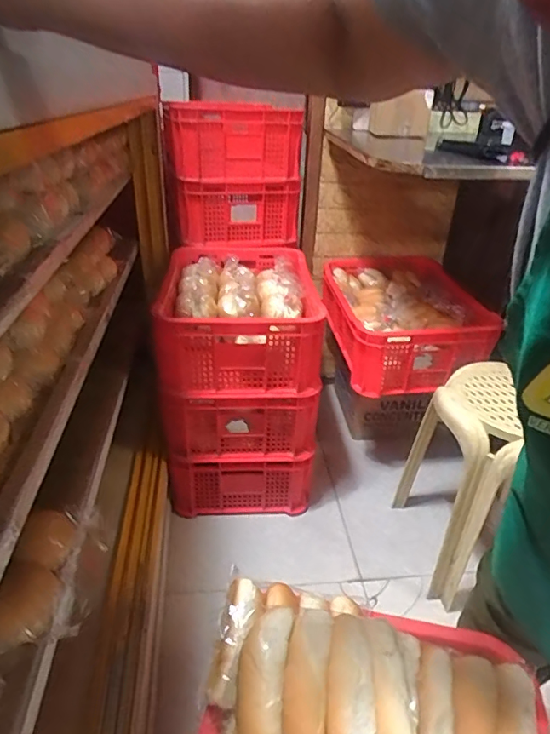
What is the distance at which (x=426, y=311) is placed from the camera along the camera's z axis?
4.299 ft

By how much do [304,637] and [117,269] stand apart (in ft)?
2.706

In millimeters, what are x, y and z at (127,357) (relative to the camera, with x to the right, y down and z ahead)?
(-321, -21, 1065)

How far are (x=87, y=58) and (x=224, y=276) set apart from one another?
748mm

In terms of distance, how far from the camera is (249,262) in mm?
1375

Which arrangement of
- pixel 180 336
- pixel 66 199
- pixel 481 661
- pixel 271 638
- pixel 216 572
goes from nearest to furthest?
pixel 271 638 → pixel 481 661 → pixel 66 199 → pixel 180 336 → pixel 216 572

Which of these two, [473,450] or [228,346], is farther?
[228,346]

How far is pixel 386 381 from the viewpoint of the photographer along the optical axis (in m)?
1.206

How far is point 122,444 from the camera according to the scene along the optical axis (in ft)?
3.582

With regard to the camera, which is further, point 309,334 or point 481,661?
point 309,334

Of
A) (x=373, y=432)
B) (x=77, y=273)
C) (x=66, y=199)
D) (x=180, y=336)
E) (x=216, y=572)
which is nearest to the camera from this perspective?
(x=66, y=199)

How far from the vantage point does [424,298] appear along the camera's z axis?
143.6 cm

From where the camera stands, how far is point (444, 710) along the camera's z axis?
515 millimetres

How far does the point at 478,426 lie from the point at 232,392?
49.7cm

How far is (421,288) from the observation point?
4.792ft

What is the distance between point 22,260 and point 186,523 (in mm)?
830

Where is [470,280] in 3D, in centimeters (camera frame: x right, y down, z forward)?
(56.1, -24.8, 140.7)

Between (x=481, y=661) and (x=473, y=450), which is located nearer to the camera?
(x=481, y=661)

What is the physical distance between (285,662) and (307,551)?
2.247ft

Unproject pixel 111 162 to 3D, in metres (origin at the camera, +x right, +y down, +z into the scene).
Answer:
(-0.349, -0.436, 1.044)

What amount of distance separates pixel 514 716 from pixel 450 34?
0.630 meters

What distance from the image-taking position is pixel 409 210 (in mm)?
1464

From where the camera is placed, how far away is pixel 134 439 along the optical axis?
114.1cm
